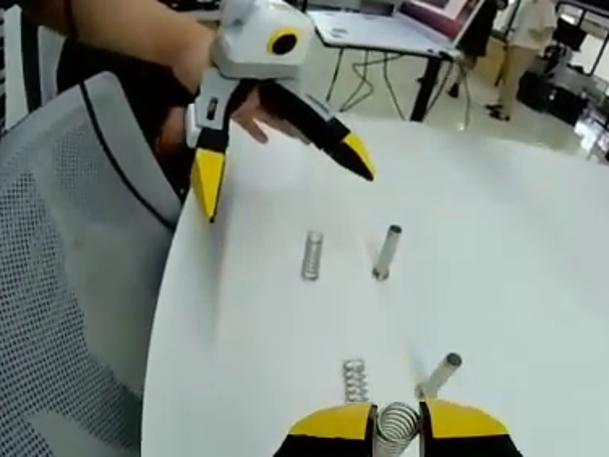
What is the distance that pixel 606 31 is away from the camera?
3.048 m

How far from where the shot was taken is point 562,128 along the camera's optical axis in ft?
10.984

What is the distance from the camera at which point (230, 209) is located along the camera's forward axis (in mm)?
376

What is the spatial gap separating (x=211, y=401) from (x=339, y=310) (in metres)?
0.131

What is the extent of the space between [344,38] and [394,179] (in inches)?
11.16

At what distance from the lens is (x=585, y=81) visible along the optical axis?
3190 mm

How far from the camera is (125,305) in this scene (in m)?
0.270

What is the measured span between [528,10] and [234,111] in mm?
3337

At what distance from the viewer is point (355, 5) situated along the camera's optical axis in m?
4.446

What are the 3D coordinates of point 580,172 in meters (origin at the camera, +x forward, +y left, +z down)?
(0.609, -0.634, -0.150)

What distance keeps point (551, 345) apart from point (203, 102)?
1.252 ft

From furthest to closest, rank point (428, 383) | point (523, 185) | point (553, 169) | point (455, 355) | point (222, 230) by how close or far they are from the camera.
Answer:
point (553, 169) → point (523, 185) → point (222, 230) → point (428, 383) → point (455, 355)

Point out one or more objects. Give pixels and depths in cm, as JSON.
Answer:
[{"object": "spring", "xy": [397, 427], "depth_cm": 10.6}]

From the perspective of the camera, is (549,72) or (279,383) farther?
(549,72)

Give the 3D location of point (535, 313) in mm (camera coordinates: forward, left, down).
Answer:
(287, -234, 87)

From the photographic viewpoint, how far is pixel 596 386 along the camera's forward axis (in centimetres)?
21.5

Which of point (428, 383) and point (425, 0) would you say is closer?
point (428, 383)

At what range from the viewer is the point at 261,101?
1.041ft
